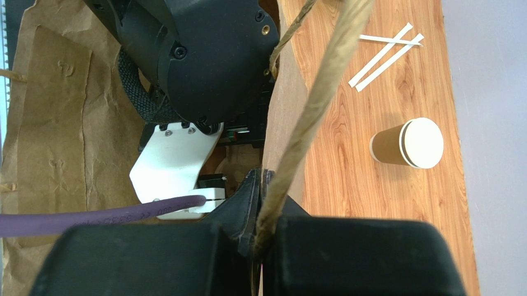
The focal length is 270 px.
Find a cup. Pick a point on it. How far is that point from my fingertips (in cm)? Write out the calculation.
Where the fingertips would meet: at (259, 177), depth ≈ 14.9 cm
Cup: at (406, 145), depth ≈ 44.7 cm
Ahead = object depth - fingertip depth = 44.7 - 14.9 = 29.8 cm
Right of the fingertips ≈ 24.9 cm
Down from the fingertips ≈ -2.0 cm
Distance = √(ahead² + right² + down²) = √(29.8² + 24.9² + (-2.0)²) = 38.9 cm
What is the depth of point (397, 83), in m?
0.59
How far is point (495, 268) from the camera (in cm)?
58.8
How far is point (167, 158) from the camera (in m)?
0.19
